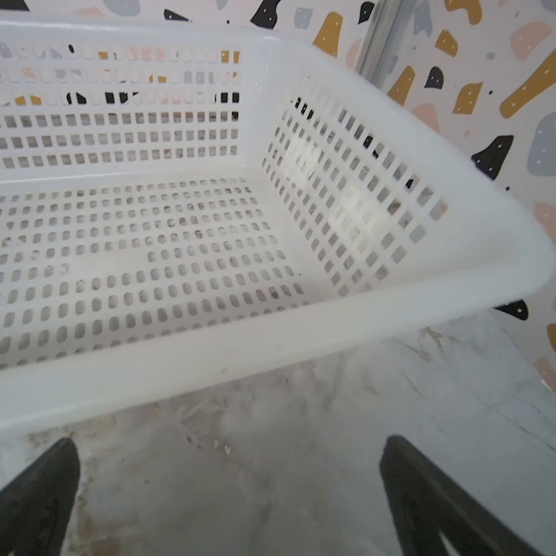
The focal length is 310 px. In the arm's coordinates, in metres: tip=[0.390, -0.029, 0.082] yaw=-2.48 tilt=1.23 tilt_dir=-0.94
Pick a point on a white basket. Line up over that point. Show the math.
White basket: pixel (70, 192)
Spot straight below the gripper: (219, 499)
Offset right in the image: about -0.130 m
Offset up in the image: about 0.191 m
Image right, in the arm's axes = (cos(yaw), sin(yaw)) = (cos(-2.48), sin(-2.48)) = (-0.789, -0.614)
Image up, in the arm's axes = (-sin(yaw), cos(yaw)) = (0.614, -0.789)
Move = offset right * image right + offset up * image up = -0.130 * (-0.789, -0.614) + 0.191 * (0.614, -0.789) = (0.220, -0.071) m
Goal = tip + move = (0.390, -0.029) + (0.220, -0.071) = (0.610, -0.100) m
Distance to move = sqrt(0.220^2 + (-0.071)^2) = 0.231 m
Lined up already (within 0.02 m)? 0.231 >= 0.02, so no
